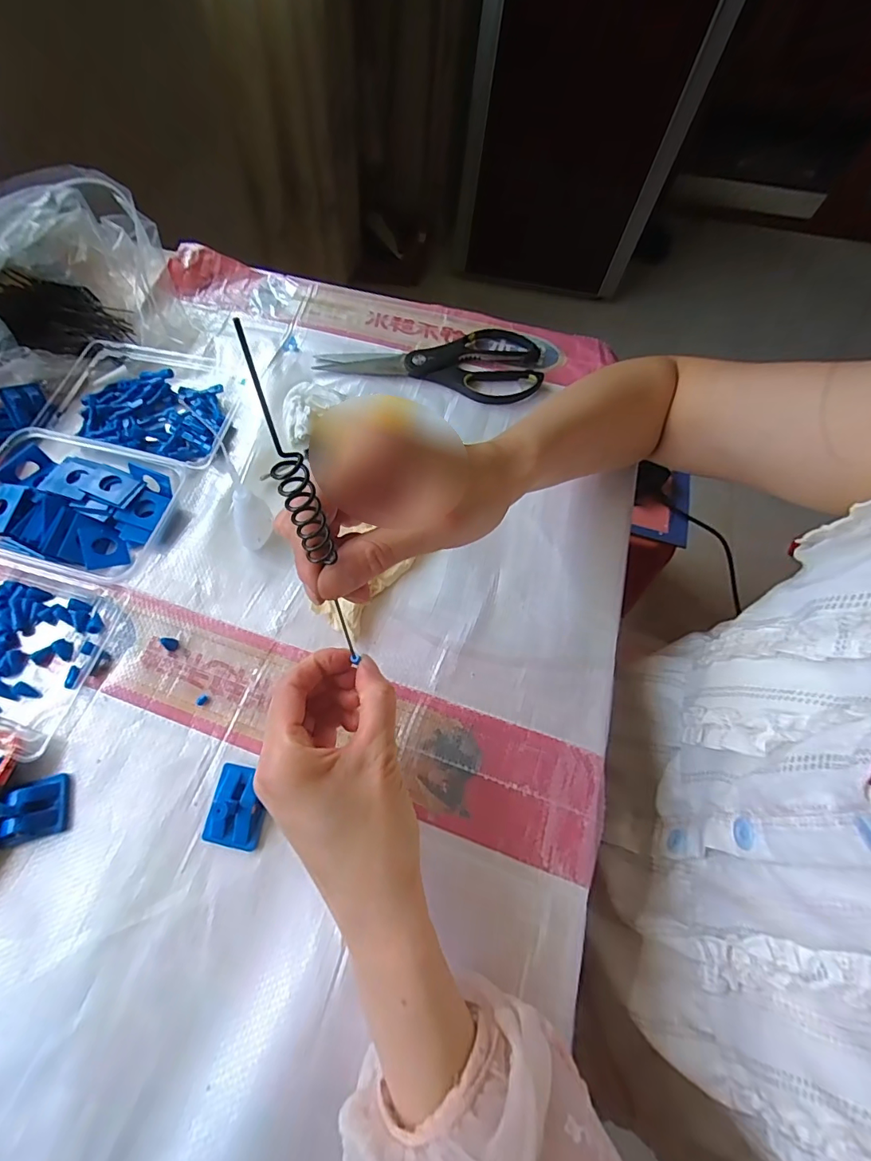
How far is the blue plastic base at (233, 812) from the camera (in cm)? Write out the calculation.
Edge pixels: (249, 767), (228, 848)
Actual span ~ 5.3 cm
Apparent span = sqrt((249 - 228)**2 + (848 - 767)**2) = 84 px
Focal length ~ 490 px
Depth = focal length * actual span / apparent span = 490 * 5.3 / 84 = 30.9 cm
